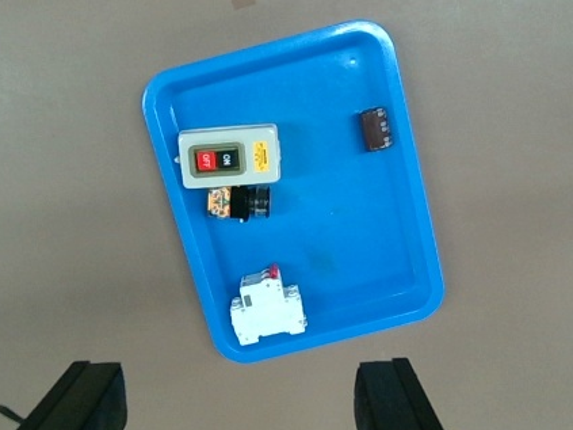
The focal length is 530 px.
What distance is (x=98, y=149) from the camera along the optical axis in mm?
568

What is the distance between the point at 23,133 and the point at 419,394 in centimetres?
53.8

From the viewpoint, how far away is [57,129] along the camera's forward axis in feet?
1.841

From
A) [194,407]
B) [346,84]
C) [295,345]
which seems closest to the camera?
[346,84]

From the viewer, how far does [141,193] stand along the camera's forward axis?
0.581 meters

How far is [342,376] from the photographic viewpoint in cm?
64.4

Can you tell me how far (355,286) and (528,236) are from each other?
0.207m

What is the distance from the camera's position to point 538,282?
2.045 feet

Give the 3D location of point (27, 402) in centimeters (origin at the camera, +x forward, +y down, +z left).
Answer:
(63.9, 22.8, 31.6)

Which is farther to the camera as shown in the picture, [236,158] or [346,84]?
[346,84]

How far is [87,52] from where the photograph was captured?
54.3cm

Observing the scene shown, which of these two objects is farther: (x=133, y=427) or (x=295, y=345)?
(x=133, y=427)

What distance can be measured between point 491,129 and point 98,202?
44.3 cm

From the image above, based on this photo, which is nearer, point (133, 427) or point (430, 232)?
point (430, 232)

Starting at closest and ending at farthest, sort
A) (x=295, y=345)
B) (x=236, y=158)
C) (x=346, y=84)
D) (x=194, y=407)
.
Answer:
(x=236, y=158) < (x=346, y=84) < (x=295, y=345) < (x=194, y=407)

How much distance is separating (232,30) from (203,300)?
293mm

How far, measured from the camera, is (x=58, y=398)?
15.3 centimetres

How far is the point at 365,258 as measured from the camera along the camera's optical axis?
608mm

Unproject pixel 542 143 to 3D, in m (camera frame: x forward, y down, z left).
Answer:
(0.583, -0.080, -0.284)

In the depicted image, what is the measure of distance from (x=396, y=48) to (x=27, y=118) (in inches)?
15.93

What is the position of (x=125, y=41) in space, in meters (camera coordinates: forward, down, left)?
(0.542, -0.183, 0.170)

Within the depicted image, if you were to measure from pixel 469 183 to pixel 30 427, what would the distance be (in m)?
0.536

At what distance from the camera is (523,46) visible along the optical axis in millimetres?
557
